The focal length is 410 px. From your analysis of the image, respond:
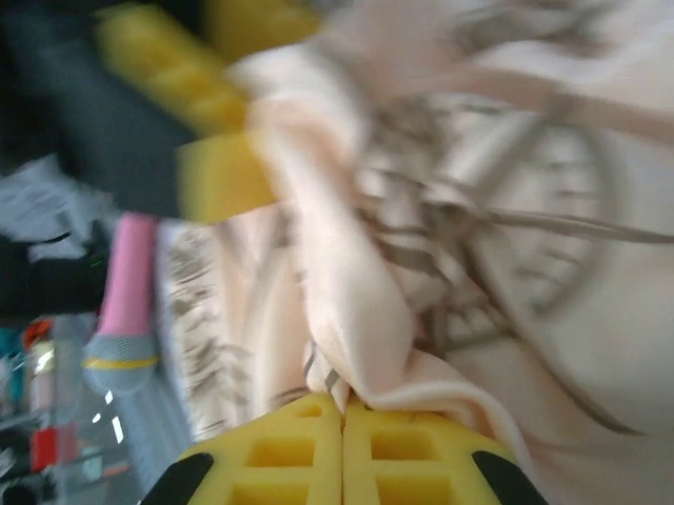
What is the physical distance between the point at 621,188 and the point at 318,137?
7.1 centimetres

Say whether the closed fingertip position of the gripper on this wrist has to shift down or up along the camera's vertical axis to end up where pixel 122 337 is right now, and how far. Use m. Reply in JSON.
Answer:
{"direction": "down", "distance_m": 0.030}

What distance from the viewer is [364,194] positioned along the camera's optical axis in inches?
3.43

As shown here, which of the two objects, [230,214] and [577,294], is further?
[230,214]

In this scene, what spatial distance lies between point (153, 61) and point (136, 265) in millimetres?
266

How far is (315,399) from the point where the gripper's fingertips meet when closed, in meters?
0.012

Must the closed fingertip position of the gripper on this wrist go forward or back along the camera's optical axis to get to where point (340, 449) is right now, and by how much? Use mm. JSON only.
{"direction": "back", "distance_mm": 29}

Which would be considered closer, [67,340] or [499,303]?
[499,303]

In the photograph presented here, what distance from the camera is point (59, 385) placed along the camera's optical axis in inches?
26.50

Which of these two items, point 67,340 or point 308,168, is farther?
point 67,340

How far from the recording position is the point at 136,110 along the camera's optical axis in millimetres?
96

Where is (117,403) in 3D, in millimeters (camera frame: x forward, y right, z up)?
(427, -232, -158)

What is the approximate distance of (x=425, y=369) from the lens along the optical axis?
0.265 feet

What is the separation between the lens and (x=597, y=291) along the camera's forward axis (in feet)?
0.316

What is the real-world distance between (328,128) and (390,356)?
50mm

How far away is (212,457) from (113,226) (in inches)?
18.05

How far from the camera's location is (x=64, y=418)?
0.629 meters

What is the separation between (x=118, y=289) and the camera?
325 mm

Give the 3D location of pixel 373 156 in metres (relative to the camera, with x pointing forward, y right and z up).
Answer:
(0.087, 0.007, 0.020)

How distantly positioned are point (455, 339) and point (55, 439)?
0.814 meters

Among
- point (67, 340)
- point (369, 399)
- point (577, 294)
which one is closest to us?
point (369, 399)

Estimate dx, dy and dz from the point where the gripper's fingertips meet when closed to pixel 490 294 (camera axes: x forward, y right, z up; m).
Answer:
(0.009, 0.037, 0.025)

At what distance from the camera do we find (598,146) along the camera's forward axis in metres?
0.097

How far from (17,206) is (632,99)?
782mm

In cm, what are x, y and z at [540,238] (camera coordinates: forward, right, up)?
(10.0, 4.9, 0.4)

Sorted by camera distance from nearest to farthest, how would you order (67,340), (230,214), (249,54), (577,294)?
(577,294) < (230,214) < (249,54) < (67,340)

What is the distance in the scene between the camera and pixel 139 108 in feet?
0.312
